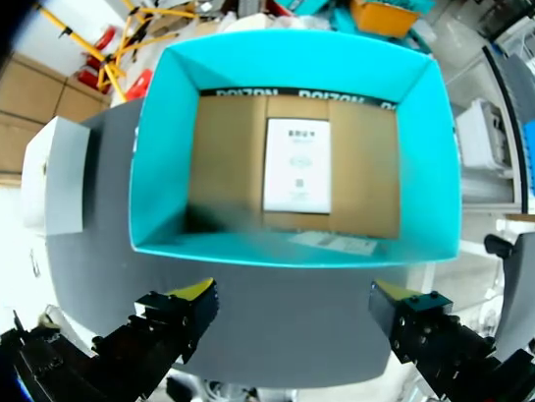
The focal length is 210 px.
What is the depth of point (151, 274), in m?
0.347
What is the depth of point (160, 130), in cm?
23.3
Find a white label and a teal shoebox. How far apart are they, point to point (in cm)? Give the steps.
White label: at (297, 166), depth: about 34.7 cm
Teal shoebox: at (295, 247), depth: about 24.8 cm
Difference in the image plane: about 11.9 cm
Depth difference = 34.7 - 24.8 = 9.9 cm
Total distance = sqrt(difference in the image plane^2 + depth difference^2) = sqrt(11.9^2 + 9.9^2) = 15.5 cm
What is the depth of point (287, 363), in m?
0.353
